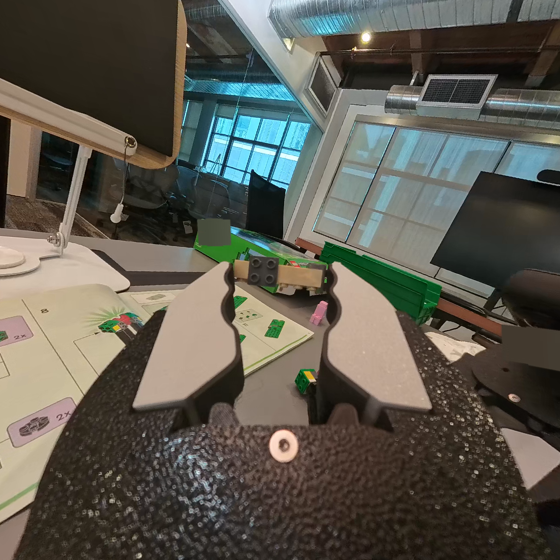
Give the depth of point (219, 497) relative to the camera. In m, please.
0.04 m
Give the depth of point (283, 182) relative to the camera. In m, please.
4.90 m
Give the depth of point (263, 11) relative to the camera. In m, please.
2.47 m
